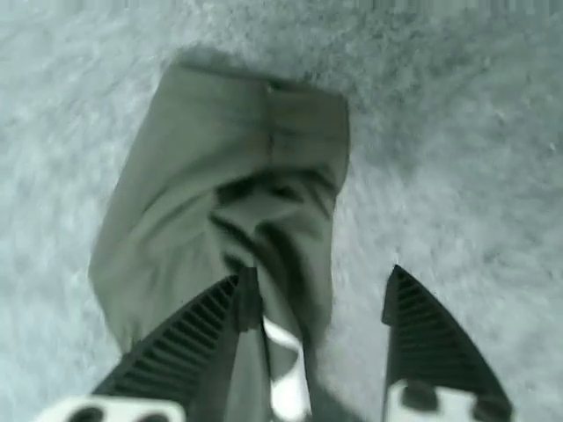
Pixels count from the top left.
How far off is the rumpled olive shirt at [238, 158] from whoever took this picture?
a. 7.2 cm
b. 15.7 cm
b.
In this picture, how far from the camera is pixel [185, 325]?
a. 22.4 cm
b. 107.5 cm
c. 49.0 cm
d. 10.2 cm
d.
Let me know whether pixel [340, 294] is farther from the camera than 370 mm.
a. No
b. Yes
a.
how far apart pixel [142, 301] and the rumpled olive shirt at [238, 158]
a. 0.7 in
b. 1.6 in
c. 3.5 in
c.
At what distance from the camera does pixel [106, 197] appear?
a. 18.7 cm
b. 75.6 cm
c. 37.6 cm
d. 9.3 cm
a.
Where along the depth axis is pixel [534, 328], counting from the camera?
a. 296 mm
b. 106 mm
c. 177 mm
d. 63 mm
c.
